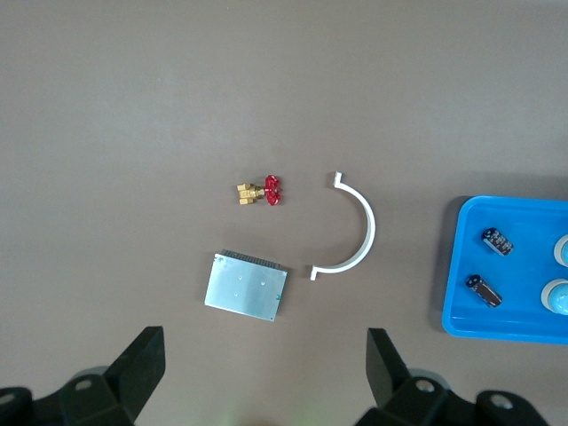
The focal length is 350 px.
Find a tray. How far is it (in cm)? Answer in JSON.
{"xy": [533, 224], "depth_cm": 62.1}
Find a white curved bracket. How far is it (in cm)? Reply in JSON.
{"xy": [346, 265], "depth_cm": 61.7}
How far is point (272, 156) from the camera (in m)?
0.608
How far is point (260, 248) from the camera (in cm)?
63.6
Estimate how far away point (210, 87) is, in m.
0.589
